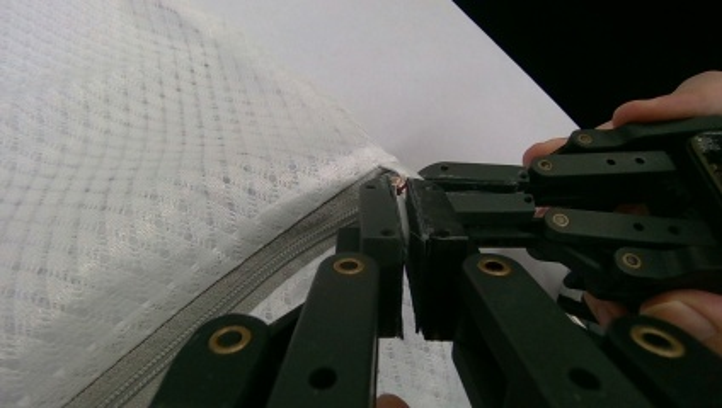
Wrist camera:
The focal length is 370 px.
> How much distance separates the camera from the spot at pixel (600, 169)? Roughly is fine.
The camera is 6 in from the spot at pixel (600, 169).
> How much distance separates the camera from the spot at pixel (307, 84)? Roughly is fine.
The camera is 8 in from the spot at pixel (307, 84).
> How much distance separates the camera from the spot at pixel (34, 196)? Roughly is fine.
The camera is 5 in from the spot at pixel (34, 196).
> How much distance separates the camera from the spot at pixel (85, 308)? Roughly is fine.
The camera is 4 in from the spot at pixel (85, 308).
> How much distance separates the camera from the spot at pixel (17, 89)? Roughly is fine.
The camera is 5 in from the spot at pixel (17, 89).
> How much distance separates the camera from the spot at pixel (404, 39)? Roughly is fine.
The camera is 11 in from the spot at pixel (404, 39).
